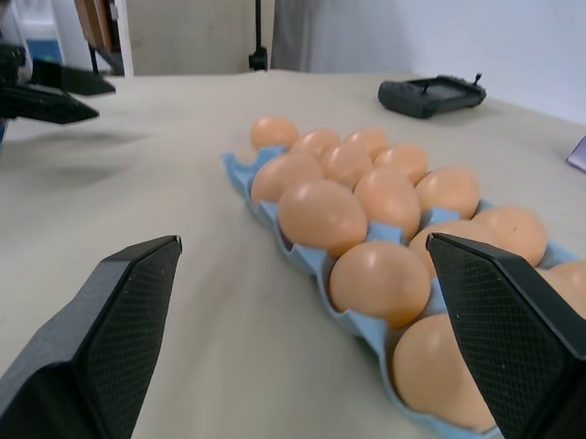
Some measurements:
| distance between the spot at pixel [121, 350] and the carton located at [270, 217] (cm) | 15.6 |
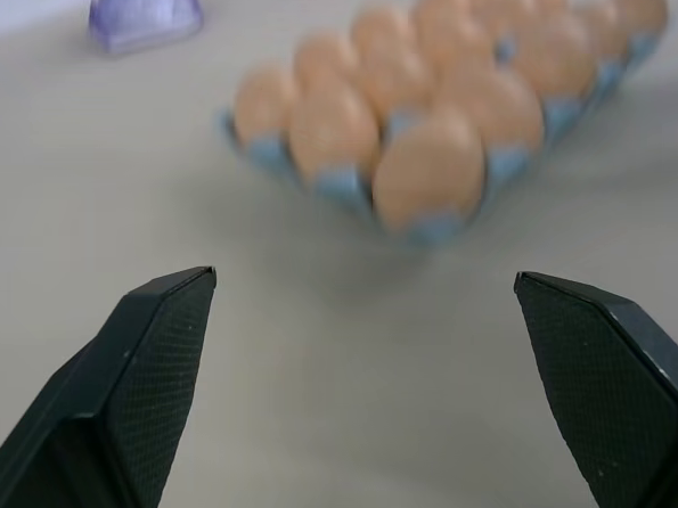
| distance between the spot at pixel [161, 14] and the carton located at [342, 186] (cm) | 40.2 |
